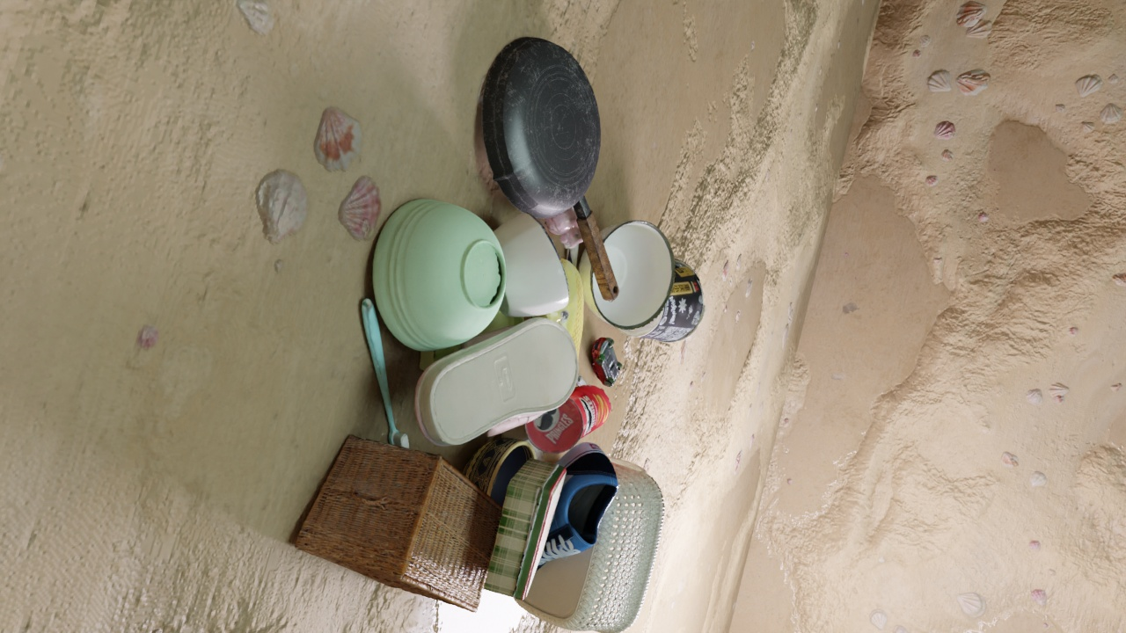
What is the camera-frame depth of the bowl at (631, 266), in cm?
114.7
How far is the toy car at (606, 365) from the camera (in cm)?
124.9
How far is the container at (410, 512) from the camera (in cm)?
79.3
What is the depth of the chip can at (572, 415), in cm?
107.3
